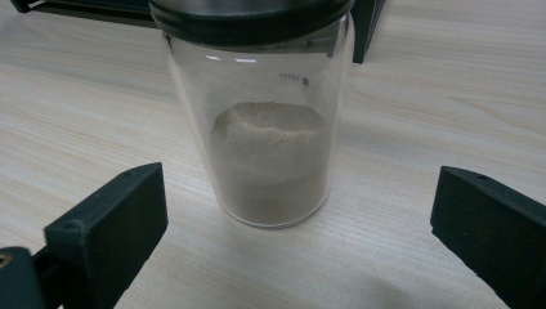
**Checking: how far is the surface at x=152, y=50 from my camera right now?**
Approximately 26.4 cm

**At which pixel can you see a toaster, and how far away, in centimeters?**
Not in frame

